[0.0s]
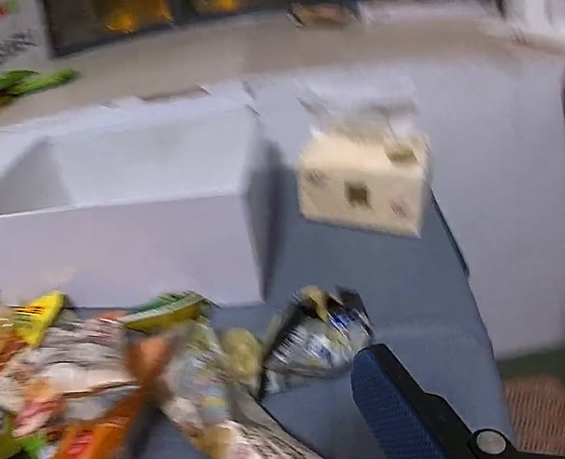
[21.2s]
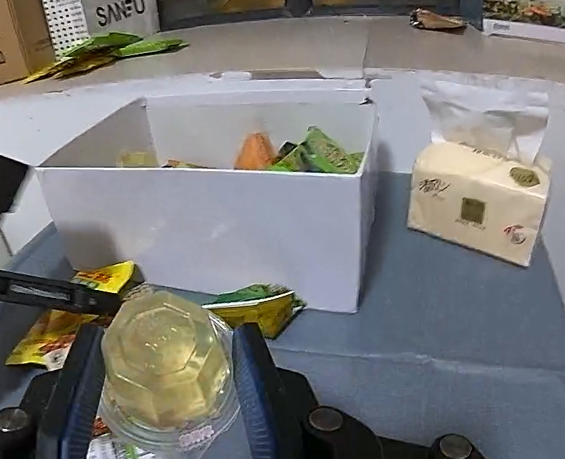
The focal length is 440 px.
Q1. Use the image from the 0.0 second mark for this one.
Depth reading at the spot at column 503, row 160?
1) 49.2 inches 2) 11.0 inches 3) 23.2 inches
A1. 3

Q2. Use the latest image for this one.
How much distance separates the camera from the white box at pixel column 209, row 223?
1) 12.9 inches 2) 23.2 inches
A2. 1

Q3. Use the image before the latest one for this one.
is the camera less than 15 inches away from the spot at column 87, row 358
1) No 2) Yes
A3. 2

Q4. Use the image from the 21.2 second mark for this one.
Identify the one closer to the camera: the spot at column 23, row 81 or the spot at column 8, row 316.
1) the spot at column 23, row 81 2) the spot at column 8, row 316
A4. 2

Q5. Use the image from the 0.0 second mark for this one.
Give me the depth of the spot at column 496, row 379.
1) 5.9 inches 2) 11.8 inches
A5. 2

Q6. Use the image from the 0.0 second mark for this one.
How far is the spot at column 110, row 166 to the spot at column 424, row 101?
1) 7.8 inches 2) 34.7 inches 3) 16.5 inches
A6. 3

